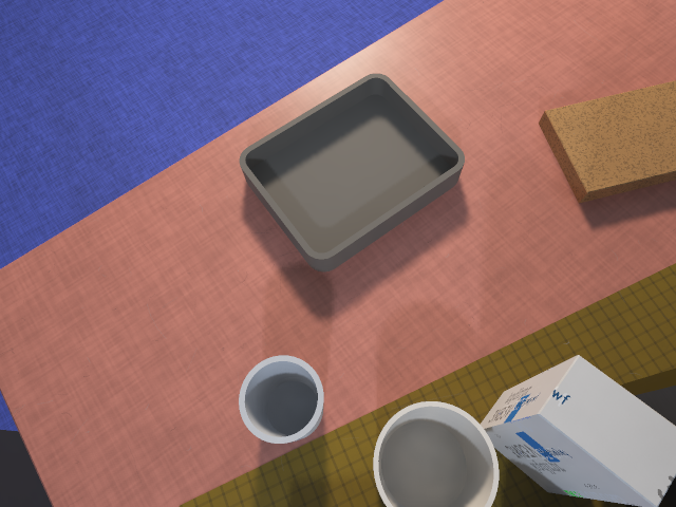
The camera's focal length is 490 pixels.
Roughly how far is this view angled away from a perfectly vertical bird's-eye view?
23°.
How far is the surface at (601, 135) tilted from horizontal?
0°.
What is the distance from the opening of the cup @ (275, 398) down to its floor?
6.5cm.
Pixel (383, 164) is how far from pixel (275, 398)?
24.6cm.
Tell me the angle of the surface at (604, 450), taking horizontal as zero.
0°.
